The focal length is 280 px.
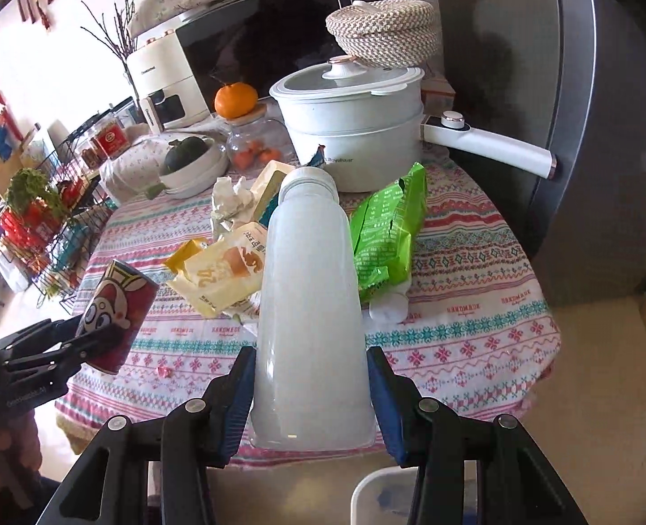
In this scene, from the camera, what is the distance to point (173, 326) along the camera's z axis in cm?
33.7

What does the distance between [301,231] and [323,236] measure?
1.1cm

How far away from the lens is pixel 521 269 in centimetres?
28.0

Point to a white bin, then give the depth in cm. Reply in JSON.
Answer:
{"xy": [382, 505], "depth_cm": 21.3}

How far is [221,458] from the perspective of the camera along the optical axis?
56 millimetres

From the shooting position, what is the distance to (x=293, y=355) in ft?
0.321

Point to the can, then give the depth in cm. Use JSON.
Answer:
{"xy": [117, 307], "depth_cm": 16.1}

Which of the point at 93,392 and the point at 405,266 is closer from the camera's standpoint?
the point at 405,266

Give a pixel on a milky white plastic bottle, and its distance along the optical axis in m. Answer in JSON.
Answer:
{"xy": [310, 307], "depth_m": 0.110}

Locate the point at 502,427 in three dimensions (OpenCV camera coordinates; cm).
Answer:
(5.4, 4.7, 5.8)

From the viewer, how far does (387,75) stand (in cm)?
32.7

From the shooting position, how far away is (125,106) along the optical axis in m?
0.662

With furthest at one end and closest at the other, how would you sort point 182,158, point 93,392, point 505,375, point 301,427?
point 182,158 → point 93,392 → point 505,375 → point 301,427

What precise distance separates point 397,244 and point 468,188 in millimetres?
249

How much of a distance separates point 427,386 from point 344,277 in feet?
0.597

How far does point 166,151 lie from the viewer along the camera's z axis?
616mm

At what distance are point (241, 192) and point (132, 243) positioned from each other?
0.310 meters

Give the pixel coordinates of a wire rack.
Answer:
(55, 236)

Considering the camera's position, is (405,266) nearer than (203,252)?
Yes

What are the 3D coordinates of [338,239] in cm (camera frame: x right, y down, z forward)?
(0.7, -1.1, 13.3)

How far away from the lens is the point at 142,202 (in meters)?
0.592
